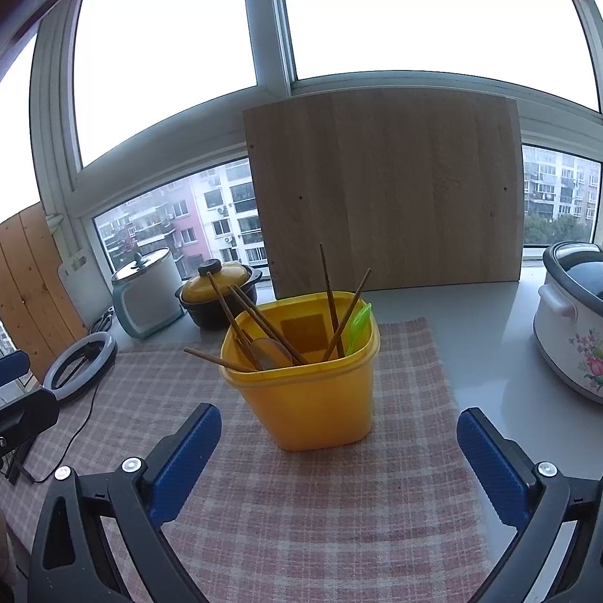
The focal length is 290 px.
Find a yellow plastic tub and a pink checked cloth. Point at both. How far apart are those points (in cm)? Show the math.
Yellow plastic tub: at (311, 408), depth ≈ 24.9 cm
Pink checked cloth: at (335, 510), depth ≈ 24.3 cm
Difference in the image plane ≈ 11.5 cm
Depth difference = 24.9 - 24.3 = 0.6 cm
Distance = sqrt(difference in the image plane^2 + depth difference^2) = sqrt(11.5^2 + 0.6^2) = 11.5 cm
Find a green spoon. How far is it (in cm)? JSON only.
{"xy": [360, 320], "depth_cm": 26.6}
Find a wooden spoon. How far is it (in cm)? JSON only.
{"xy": [270, 353], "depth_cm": 28.9}
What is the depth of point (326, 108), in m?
0.418
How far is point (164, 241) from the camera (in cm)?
68.3
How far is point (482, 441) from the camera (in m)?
0.084
